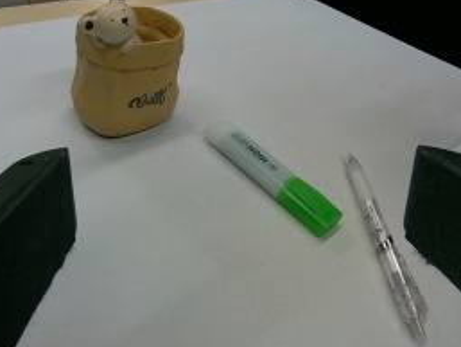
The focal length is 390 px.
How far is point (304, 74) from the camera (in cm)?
43.6
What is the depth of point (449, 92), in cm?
46.2
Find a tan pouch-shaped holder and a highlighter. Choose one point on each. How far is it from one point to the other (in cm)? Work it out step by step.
Tan pouch-shaped holder: at (124, 90), depth: about 27.5 cm
Highlighter: at (298, 196), depth: about 26.5 cm
Difference in the image plane: about 14.1 cm
Depth difference = 27.5 - 26.5 = 1.0 cm
Straight-line distance = sqrt(difference in the image plane^2 + depth difference^2) = sqrt(14.1^2 + 1.0^2) = 14.1 cm
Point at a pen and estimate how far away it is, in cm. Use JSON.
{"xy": [409, 301], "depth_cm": 22.3}
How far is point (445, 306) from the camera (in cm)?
23.1
